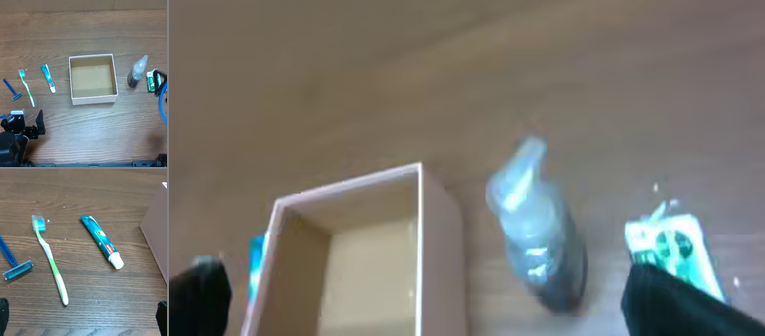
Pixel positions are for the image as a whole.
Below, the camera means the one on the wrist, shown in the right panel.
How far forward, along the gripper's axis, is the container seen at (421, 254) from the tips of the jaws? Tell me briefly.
Roughly 202 mm ahead of the tips.
